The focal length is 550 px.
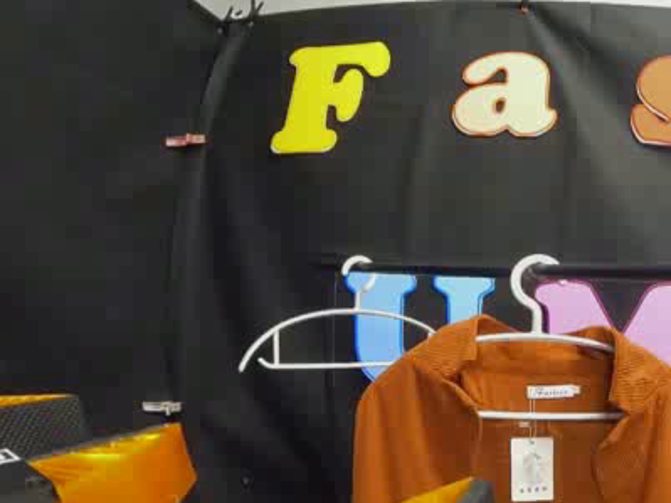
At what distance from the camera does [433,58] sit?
46.66 inches

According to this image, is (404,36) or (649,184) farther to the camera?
(404,36)

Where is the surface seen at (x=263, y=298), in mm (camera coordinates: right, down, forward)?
(-176, 118, 1258)

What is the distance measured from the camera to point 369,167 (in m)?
1.196

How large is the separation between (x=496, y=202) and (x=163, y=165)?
0.851m

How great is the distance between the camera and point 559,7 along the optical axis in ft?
3.600

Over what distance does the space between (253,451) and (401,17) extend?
3.991 feet

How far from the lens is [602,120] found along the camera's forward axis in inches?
39.93

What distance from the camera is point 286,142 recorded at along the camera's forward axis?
1.282m

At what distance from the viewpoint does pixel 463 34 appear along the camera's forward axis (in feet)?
3.841

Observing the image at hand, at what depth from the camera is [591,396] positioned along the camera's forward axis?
52.1cm

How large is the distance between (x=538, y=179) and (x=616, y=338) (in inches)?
25.05

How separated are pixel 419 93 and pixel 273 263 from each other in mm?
541

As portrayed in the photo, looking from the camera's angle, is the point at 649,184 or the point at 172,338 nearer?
the point at 649,184

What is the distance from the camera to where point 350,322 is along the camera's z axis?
116.6 centimetres

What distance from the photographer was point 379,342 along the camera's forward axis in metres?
1.129

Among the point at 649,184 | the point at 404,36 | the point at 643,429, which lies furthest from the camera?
the point at 404,36

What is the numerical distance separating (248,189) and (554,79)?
0.770m

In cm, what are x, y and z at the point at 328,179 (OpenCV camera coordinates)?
(-2.0, -17.9, 123.0)

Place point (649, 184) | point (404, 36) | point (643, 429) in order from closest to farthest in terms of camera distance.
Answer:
1. point (643, 429)
2. point (649, 184)
3. point (404, 36)

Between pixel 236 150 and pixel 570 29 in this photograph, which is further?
pixel 236 150

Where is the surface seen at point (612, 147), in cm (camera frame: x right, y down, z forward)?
(56.5, -25.4, 99.6)

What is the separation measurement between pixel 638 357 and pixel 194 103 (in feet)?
4.121
